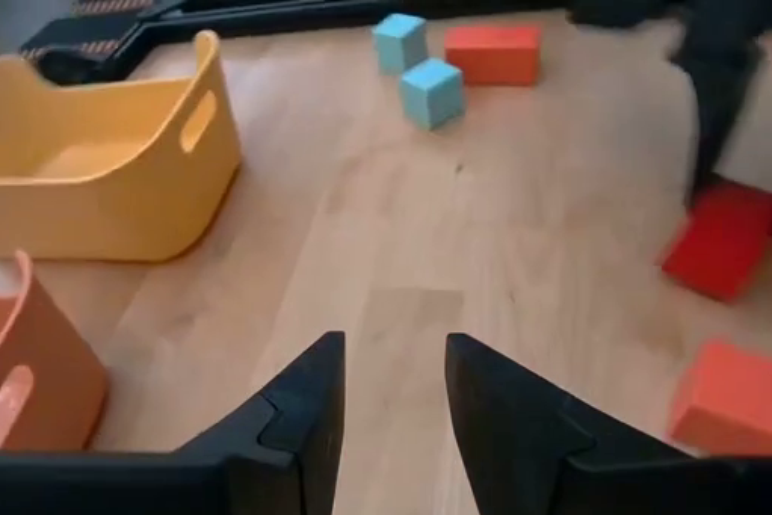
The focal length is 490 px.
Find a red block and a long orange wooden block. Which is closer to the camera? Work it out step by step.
Red block: pixel (725, 240), depth ≈ 20.5 cm
Long orange wooden block: pixel (493, 52), depth ≈ 32.3 cm
Compare the depths: 20.5 < 32.3
Answer: red block
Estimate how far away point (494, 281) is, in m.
0.244
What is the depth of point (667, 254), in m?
0.220
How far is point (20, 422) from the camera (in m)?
0.186
